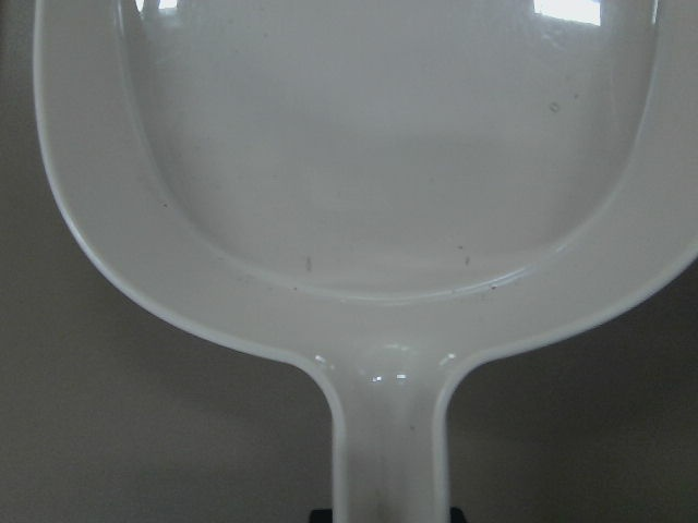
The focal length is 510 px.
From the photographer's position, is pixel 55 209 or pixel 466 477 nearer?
pixel 466 477

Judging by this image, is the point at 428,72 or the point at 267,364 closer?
the point at 428,72

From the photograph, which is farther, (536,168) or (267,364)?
(267,364)

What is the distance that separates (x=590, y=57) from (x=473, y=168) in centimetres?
6.0

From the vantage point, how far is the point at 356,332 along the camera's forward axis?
0.17 metres

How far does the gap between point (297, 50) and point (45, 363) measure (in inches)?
8.12

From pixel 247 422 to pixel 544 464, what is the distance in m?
0.14

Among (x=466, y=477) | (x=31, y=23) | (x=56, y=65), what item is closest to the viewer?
(x=56, y=65)

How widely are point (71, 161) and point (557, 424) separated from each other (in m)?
0.23

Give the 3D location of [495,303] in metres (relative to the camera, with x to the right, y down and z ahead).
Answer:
(0.050, 0.013, 0.173)

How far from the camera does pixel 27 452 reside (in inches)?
10.66

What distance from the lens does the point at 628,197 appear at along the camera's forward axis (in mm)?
180

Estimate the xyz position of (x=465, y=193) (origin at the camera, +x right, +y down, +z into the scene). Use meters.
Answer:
(0.045, -0.028, 0.197)

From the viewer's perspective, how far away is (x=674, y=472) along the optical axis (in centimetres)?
22.0

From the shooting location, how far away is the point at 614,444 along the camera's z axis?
0.23 metres

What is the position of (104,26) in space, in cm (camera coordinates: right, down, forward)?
(-9.9, -9.6, 20.5)

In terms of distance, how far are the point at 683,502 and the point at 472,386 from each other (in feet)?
0.34

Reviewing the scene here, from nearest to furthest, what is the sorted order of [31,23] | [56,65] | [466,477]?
[56,65] < [466,477] < [31,23]

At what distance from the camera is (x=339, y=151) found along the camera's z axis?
20.2 centimetres

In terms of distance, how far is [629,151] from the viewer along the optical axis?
7.37 inches

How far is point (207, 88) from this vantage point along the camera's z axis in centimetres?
20.6

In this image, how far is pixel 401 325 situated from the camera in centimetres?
17.2

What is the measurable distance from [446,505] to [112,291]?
0.20m
